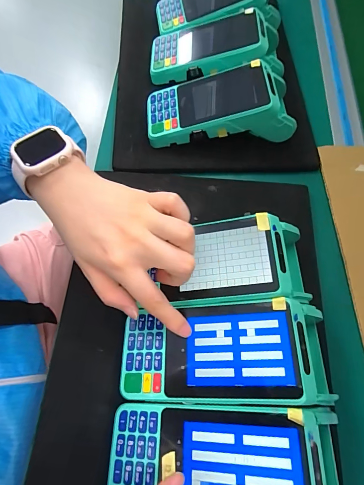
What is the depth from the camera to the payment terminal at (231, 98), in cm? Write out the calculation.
Edges: (147, 127), (295, 120)
Actual size across the line of sight ≈ 17.8 cm
Apparent size = √((295 − 147)² + (127 − 120)²) = 148 px
Focal length ≈ 300 px
Depth = focal length × actual size / apparent size = 300 × 17.8 / 148 = 36.1 cm
